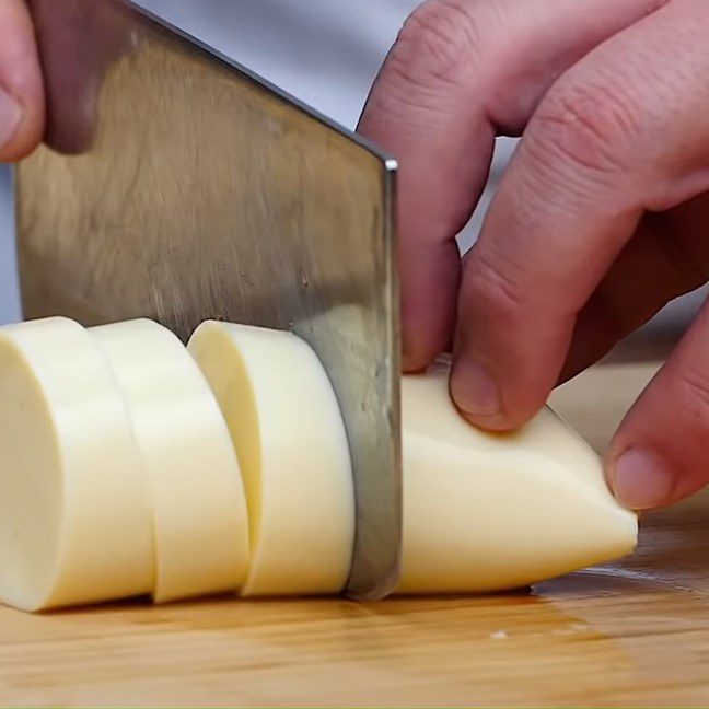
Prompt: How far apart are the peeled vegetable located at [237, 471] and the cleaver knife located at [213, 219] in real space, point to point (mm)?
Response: 62 millimeters.

